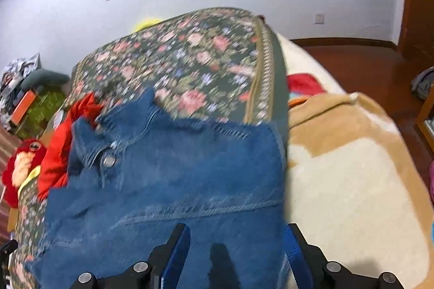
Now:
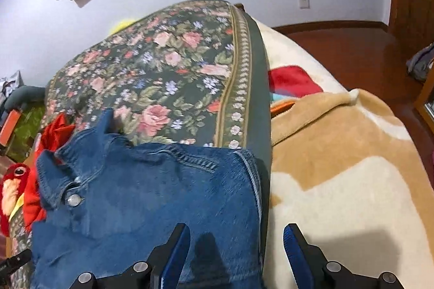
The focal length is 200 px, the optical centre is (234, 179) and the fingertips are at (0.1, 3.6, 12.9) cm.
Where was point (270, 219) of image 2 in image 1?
[288, 175]
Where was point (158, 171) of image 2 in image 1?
[198, 138]
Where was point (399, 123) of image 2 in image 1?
[389, 121]
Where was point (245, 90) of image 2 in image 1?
[269, 87]
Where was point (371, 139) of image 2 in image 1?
[366, 128]
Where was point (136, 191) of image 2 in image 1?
[176, 154]
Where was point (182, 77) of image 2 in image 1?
[214, 72]
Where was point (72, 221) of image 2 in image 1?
[102, 180]
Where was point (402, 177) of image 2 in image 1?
[389, 155]
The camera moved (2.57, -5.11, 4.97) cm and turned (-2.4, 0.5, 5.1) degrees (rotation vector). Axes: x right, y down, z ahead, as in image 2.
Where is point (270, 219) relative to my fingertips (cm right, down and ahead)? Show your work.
Same point in image 1: (288, 175)
Lens distortion: small
With the camera's turn undone = (288, 175) rotated by (2.4, -0.5, -5.1) degrees = (285, 162)
Shift in y = 162 - 219 = -57 px
Pixels from centre = 162 - 179 = -17 px
Depth = (focal length * move down - pixels from centre * move ahead) / shift = (200 * (-5.11) - (-17) * 4.97) / (-57) = (-1022 - (-84.49)) / (-57) = -937.51 / (-57) = 16.4 cm
Right of the camera = (x - centre x) * depth / focal length = (270 - 234) * 16.4 / 200 = 3.0 cm
Down from the camera = (y - centre y) * depth / focal length = (219 - 179) * 16.4 / 200 = 3.3 cm
Offset = (right, down, depth) - fingertips = (3.0, 3.3, 16.4) - (0.1, 3.6, 12.9) = (2.9, -0.3, 3.5) cm
Between the fingers? no
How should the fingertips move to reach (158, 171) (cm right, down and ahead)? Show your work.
Same point in image 1: (198, 138)
Lens distortion: small
With the camera's turn undone = (198, 138) rotated by (2.4, -0.5, -5.1) degrees = (192, 133)
Shift in y = 133 - 171 = -38 px
Pixels from centre = 133 - 179 = -46 px
Depth = (focal length * move down - pixels from centre * move ahead) / shift = (200 * (-5.11) - (-46) * 4.97) / (-38) = (-1022 - (-228.62)) / (-38) = -793.38 / (-38) = 20.9 cm
Right of the camera ~ -8.4 cm
Down from the camera ~ -0.9 cm
Offset = (right, down, depth) - fingertips = (-8.4, -0.9, 20.9) - (0.1, 3.6, 12.9) = (-8.5, -4.5, 8.0) cm
Between the fingers? no
